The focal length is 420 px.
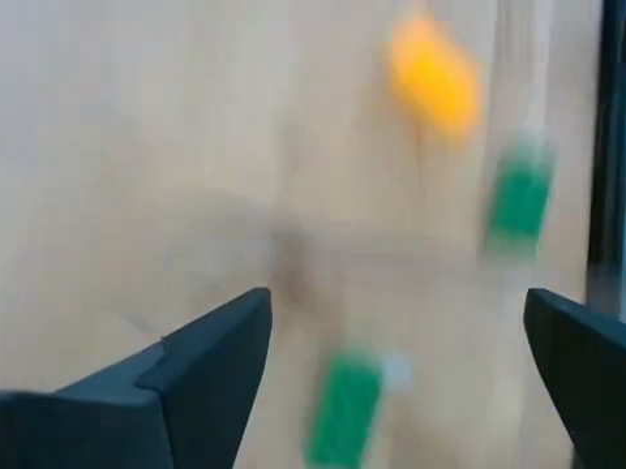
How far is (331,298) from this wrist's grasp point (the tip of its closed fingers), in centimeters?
16.6

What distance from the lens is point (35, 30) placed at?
0.859 feet

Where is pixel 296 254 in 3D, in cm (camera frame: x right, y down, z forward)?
(-1.0, 1.3, 27.3)

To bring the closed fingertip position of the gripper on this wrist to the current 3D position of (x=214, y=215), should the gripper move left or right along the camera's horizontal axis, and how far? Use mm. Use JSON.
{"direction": "left", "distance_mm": 81}

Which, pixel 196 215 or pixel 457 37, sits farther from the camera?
pixel 457 37

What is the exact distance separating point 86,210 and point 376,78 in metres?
0.207

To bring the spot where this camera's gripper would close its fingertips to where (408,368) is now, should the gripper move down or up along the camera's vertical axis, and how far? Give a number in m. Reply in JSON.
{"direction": "down", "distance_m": 0.069}

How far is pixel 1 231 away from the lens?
24.4cm

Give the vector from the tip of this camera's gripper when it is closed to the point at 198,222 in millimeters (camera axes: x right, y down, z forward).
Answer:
(-90, -28, 157)

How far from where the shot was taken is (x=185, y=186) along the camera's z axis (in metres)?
0.266

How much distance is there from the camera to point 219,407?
0.258 feet

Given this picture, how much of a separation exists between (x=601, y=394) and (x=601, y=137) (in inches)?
13.91

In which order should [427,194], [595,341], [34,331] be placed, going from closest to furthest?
[595,341], [34,331], [427,194]

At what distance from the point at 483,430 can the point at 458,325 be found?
75 millimetres

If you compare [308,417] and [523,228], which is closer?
[308,417]

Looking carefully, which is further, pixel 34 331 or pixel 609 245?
pixel 609 245

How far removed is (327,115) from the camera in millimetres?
292

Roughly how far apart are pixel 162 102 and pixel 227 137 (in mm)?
44

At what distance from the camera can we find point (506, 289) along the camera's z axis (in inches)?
11.79

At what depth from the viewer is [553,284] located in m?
0.310

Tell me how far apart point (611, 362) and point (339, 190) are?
22.8 cm

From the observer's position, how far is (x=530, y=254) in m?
0.308

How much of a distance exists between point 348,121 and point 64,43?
6.99 inches

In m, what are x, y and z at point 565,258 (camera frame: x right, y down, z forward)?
(0.200, 0.019, 0.315)

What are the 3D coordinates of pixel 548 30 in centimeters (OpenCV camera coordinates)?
(20.4, -17.7, 34.6)

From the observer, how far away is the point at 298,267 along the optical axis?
271 mm

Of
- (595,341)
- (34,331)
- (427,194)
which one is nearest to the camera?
(595,341)
